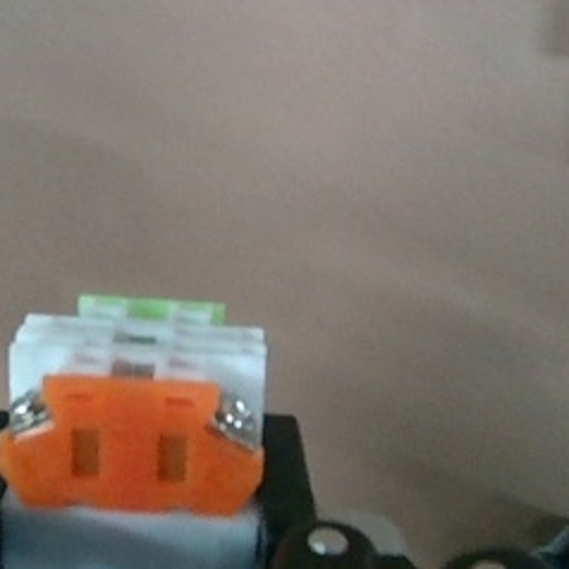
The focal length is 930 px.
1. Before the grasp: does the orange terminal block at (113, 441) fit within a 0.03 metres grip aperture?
Yes
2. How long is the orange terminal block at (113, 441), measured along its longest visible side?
0.035 metres end to end.
